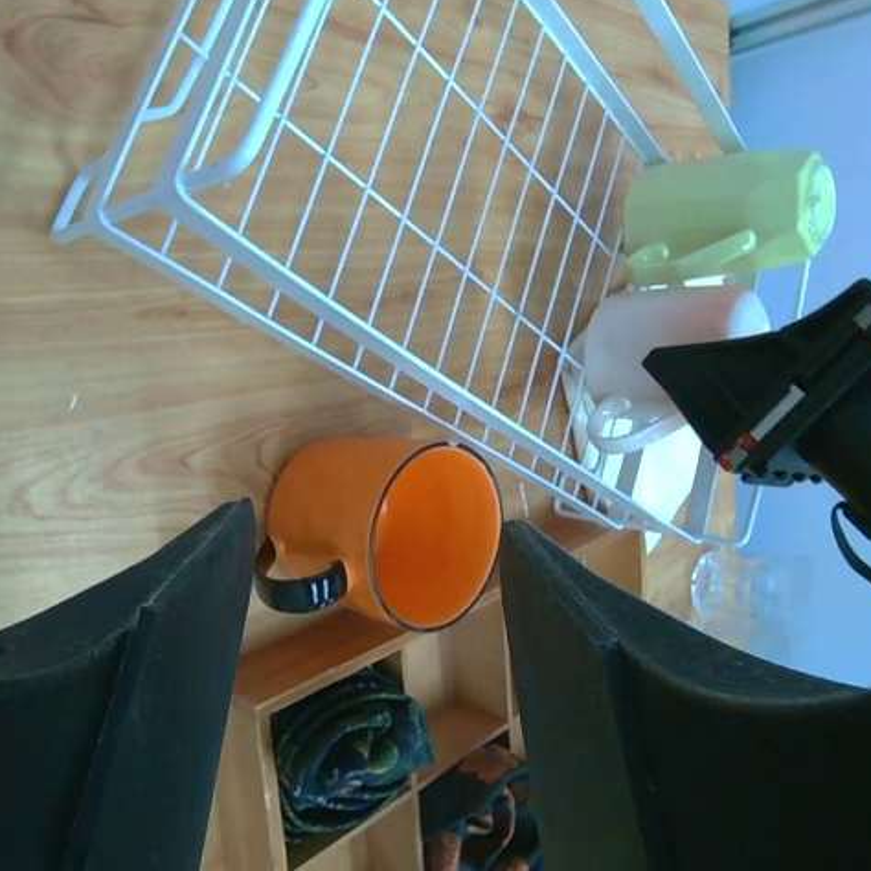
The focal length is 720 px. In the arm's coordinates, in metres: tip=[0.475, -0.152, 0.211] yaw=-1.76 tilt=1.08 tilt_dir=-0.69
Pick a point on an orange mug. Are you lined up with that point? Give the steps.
Orange mug: pixel (361, 508)
Going straight down, the gripper lands at: (62, 480)
Gap right in the picture ~ 0.101 m
Gap up in the picture ~ -0.009 m
Picture right, in the arm's axes = (cos(yaw), sin(yaw)) = (cos(-1.76), sin(-1.76)) = (-0.188, -0.982)
Picture up, in the arm's axes = (-sin(yaw), cos(yaw)) = (0.982, -0.188)
Move = gap right * picture right + gap up * picture up = 0.101 * (-0.188, -0.982) + (-0.009) * (0.982, -0.188) = (-0.028, -0.097) m
New position = tip + move = (0.475, -0.152) + (-0.028, -0.097) = (0.447, -0.249) m
Distance to move = sqrt((-0.028)**2 + (-0.097)**2) = 0.101 m
Lined up (within 0.02 m)? 0.101 >= 0.02, so no
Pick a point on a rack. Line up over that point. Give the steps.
Rack: pixel (463, 254)
Going straight down, the gripper lands at: (62, 480)
Gap right in the picture ~ 0.241 m
Gap up in the picture ~ 0.140 m
Picture right, in the arm's axes = (cos(yaw), sin(yaw)) = (cos(-1.76), sin(-1.76)) = (-0.188, -0.982)
Picture up, in the arm's axes = (-sin(yaw), cos(yaw)) = (0.982, -0.188)
Move = gap right * picture right + gap up * picture up = 0.241 * (-0.188, -0.982) + 0.140 * (0.982, -0.188) = (0.092, -0.263) m
New position = tip + move = (0.475, -0.152) + (0.092, -0.263) = (0.567, -0.415) m
Distance to move = sqrt(0.092**2 + (-0.263)**2) = 0.279 m
Already lined up (within 0.02 m)? 0.279 >= 0.02, so no
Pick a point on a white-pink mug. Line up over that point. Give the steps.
White-pink mug: pixel (638, 320)
Going straight down, the gripper lands at: (62, 480)
Gap right in the picture ~ 0.315 m
Gap up in the picture ~ 0.098 m
Picture right, in the arm's axes = (cos(yaw), sin(yaw)) = (cos(-1.76), sin(-1.76)) = (-0.188, -0.982)
Picture up, in the arm's axes = (-sin(yaw), cos(yaw)) = (0.982, -0.188)
Move = gap right * picture right + gap up * picture up = 0.315 * (-0.188, -0.982) + 0.098 * (0.982, -0.188) = (0.037, -0.328) m
New position = tip + move = (0.475, -0.152) + (0.037, -0.328) = (0.512, -0.480) m
Distance to move = sqrt(0.037**2 + (-0.328)**2) = 0.330 m
Already lined up (within 0.02 m)? 0.330 >= 0.02, so no
